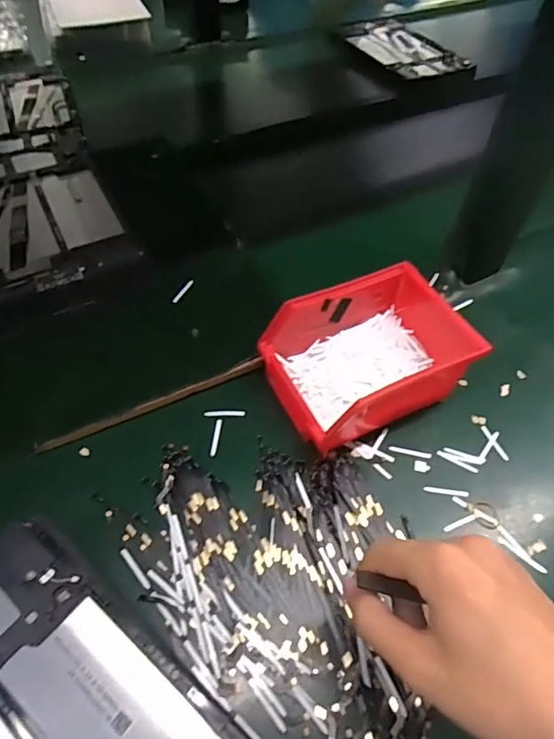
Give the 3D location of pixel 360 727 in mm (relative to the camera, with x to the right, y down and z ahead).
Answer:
(47, 202, 278)

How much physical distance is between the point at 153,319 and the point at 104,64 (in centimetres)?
64.2

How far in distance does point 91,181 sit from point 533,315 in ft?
1.533

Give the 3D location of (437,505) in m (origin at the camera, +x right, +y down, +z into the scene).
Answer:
(0.117, 0.099, 0.359)

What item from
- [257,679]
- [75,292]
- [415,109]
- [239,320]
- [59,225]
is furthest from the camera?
[415,109]

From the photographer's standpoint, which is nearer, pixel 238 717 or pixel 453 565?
pixel 453 565

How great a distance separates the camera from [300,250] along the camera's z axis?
0.521m

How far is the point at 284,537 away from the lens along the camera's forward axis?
0.340m

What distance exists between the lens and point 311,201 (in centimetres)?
82.8

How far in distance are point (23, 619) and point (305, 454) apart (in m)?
0.207

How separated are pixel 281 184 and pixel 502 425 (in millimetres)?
541

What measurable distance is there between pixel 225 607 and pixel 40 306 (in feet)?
0.885

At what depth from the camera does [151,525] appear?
1.128 feet

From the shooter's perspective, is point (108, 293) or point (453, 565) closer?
point (453, 565)

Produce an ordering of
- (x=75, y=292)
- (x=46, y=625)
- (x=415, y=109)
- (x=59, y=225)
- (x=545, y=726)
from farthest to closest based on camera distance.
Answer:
(x=415, y=109)
(x=59, y=225)
(x=75, y=292)
(x=46, y=625)
(x=545, y=726)

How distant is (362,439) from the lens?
1.278 ft

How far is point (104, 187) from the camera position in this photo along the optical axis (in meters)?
0.512

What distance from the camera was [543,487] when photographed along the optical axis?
36.8 centimetres

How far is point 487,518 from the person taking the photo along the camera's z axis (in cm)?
35.3

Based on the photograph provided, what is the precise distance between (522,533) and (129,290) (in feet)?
1.222

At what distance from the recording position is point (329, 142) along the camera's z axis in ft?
2.648

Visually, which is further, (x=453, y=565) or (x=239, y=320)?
(x=239, y=320)

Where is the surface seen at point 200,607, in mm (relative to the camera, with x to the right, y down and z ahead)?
(-49, 151, 313)
